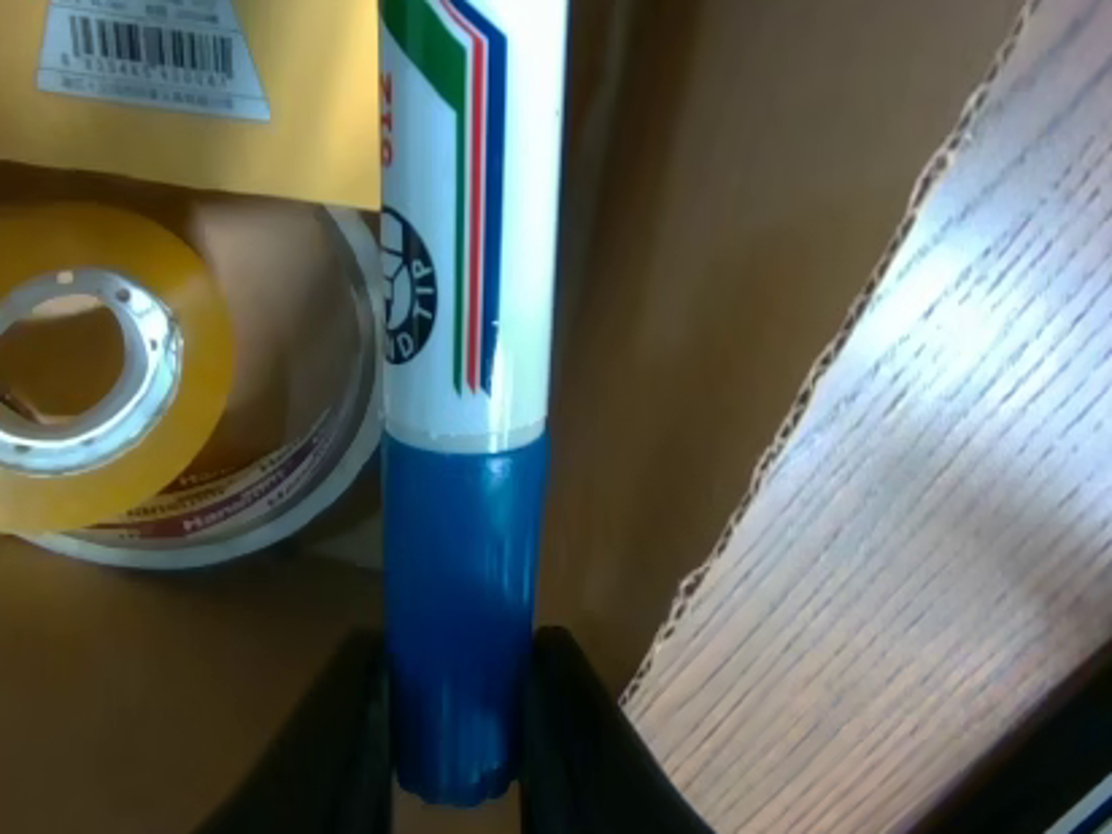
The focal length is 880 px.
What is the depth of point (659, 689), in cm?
21.9
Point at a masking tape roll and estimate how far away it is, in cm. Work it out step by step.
Location: (25, 479)
Endpoints: (51, 209), (51, 530)
Size in pixels = 530 - 209 = 321 px
Actual size ≈ 5.6 cm
Distance = focal length * actual size / size in pixels = 880 * 5.6 / 321 = 15.4 cm
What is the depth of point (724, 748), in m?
0.229
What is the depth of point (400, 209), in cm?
7.3
